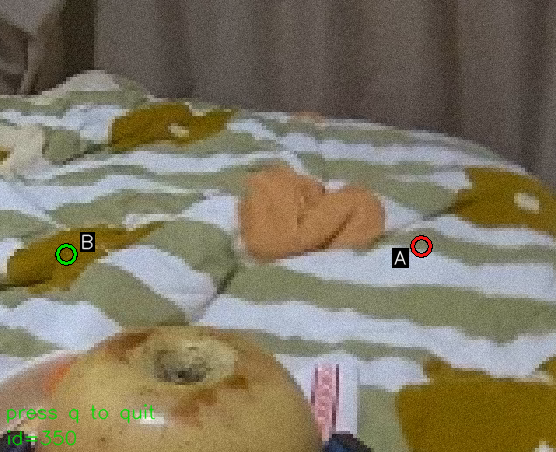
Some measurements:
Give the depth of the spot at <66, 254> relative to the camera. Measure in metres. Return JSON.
{"result_m": 0.813}
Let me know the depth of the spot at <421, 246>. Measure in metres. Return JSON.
{"result_m": 0.887}
